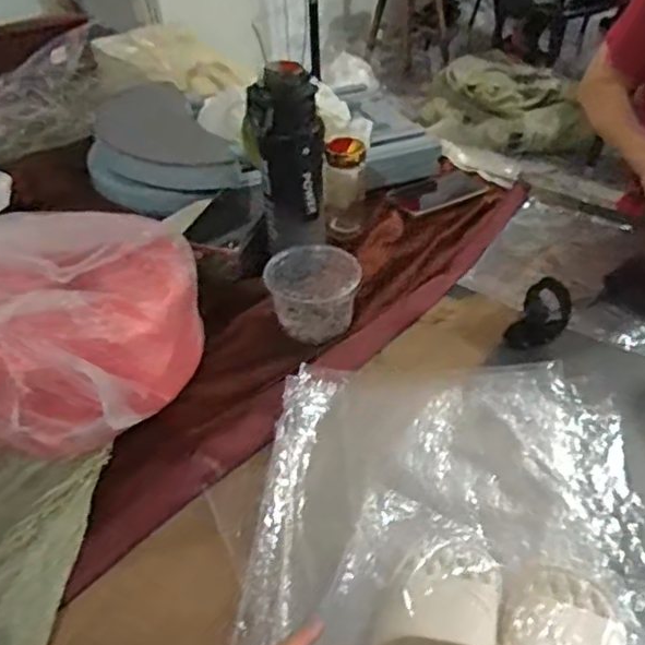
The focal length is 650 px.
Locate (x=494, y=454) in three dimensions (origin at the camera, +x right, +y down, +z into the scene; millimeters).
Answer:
(173, 132, 622)

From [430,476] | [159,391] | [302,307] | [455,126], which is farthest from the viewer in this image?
[455,126]

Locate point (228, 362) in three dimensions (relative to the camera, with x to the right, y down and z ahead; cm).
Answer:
(-10.8, 5.2, 78.0)

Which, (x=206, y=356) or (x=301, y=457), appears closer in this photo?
(x=301, y=457)

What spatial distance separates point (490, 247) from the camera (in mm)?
918

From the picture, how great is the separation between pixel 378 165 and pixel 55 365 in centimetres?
61.2

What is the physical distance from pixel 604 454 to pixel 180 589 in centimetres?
43.0

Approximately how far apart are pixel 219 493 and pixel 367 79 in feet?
8.052

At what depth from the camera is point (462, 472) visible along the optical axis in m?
0.613

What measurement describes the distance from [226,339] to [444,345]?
26.3cm

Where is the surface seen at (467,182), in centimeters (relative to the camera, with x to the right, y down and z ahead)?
(23.7, -21.8, 107.0)

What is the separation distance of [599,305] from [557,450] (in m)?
0.269

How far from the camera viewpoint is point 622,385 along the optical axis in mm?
715

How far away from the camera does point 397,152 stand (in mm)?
1067

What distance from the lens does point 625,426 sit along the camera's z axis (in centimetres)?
67.6

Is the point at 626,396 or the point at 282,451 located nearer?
the point at 282,451

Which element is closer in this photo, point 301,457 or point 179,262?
point 301,457

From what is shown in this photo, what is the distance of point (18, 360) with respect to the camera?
603 mm

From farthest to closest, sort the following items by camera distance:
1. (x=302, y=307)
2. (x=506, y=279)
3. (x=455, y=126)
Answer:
(x=455, y=126) → (x=506, y=279) → (x=302, y=307)

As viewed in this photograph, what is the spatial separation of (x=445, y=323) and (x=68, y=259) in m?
0.424

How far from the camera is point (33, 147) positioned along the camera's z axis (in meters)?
1.139

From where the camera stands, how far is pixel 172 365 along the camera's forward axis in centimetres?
68.7

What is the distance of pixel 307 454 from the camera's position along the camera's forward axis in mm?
637
